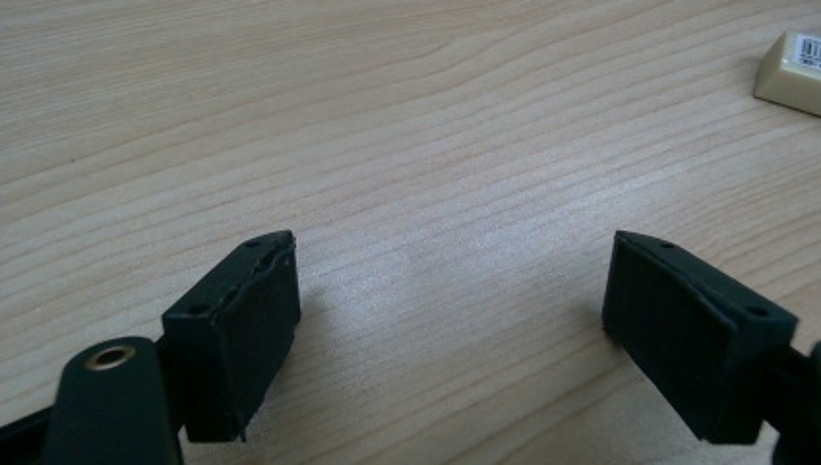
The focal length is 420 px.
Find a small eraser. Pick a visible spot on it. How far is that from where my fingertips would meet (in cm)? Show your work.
Where the fingertips would meet: pixel (446, 260), depth ≈ 11.4 cm
Small eraser: pixel (794, 68), depth ≈ 12.9 cm
Ahead = object depth - fingertip depth = 12.9 - 11.4 = 1.5 cm
Right of the fingertips ≈ 10.9 cm
Down from the fingertips ≈ -5.8 cm
Straight-line distance = sqrt(ahead^2 + right^2 + down^2) = sqrt(1.5^2 + 10.9^2 + (-5.8)^2) = 12.4 cm
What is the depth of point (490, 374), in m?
0.097
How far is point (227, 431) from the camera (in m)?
0.066
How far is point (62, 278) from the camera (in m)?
0.108
